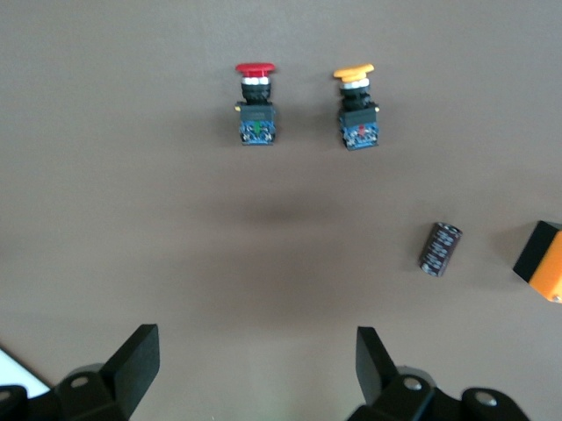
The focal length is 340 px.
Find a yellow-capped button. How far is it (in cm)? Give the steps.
Pixel: (354, 74)
Edges: (336, 77), (373, 70)
Apparent span = sqrt((373 - 336)^2 + (77 - 70)^2) = 38 px
True span ≈ 3.6 cm
Depth = focal length * true span / apparent span = 340 * 3.6 / 38 = 32.2 cm
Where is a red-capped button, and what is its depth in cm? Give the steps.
Pixel: (248, 69)
Edges: (236, 69), (274, 69)
Apparent span = 274 - 236 = 38 px
True span ≈ 3.6 cm
Depth = focal length * true span / apparent span = 340 * 3.6 / 38 = 32.2 cm
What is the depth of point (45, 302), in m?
0.447
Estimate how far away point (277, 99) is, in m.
0.357
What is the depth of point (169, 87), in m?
0.349
